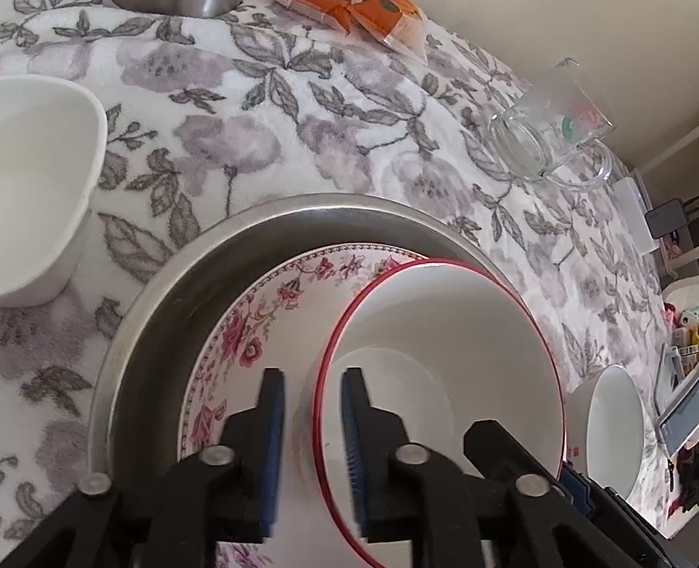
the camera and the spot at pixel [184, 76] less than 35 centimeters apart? yep
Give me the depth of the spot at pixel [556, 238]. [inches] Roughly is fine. From the viewpoint of this photo, the spot at pixel [556, 238] is 14 inches away.
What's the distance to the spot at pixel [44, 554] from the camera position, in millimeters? The distance between the lens and the spot at pixel [44, 554] is 42 millimeters.
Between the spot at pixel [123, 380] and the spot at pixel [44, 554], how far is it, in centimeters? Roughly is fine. A string stretched from the spot at pixel [44, 554] to the spot at pixel [123, 380] would measure 8 centimeters.
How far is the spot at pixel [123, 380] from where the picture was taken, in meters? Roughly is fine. The spot at pixel [123, 380] lies at roughly 0.11 meters from the camera.
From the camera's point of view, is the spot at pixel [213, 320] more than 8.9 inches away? nope
